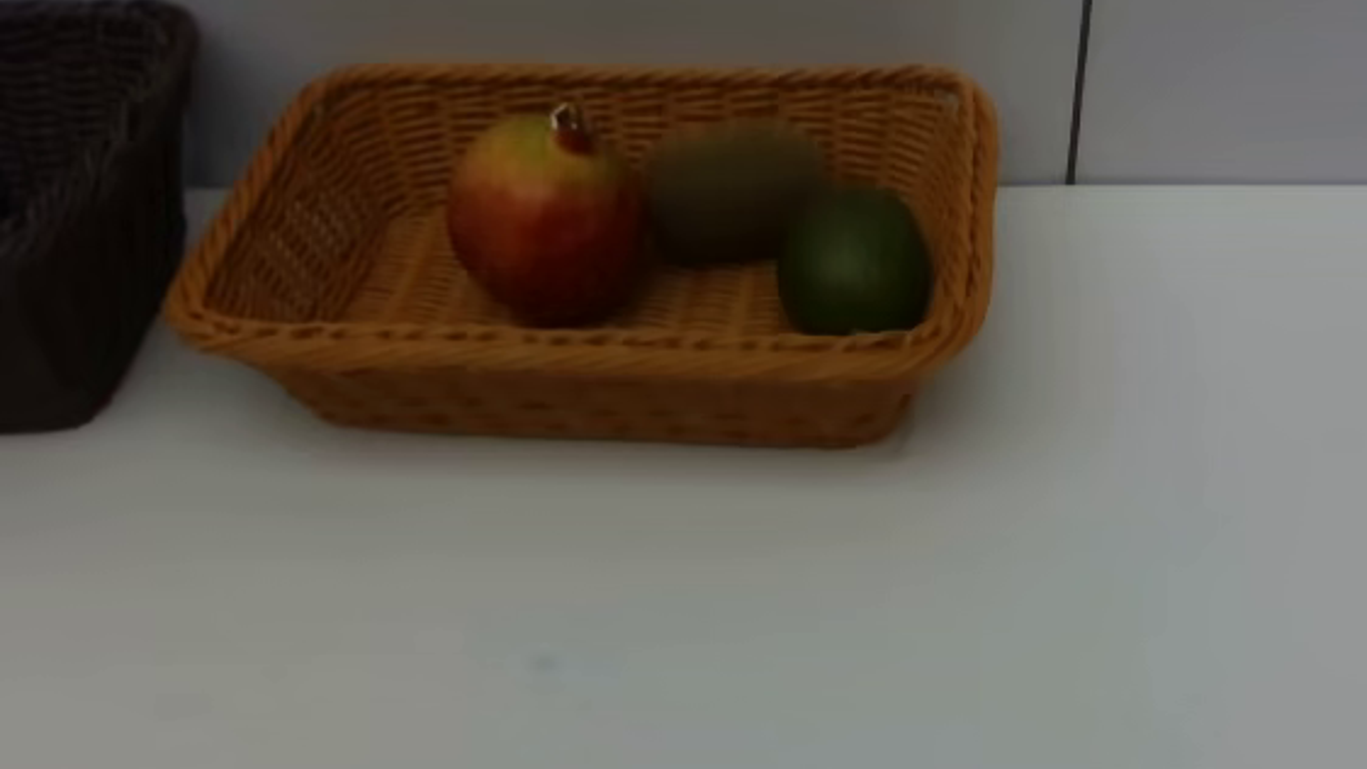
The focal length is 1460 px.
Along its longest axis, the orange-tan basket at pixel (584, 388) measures 297 millimeters.
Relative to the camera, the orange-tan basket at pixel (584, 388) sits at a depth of 532 millimeters.
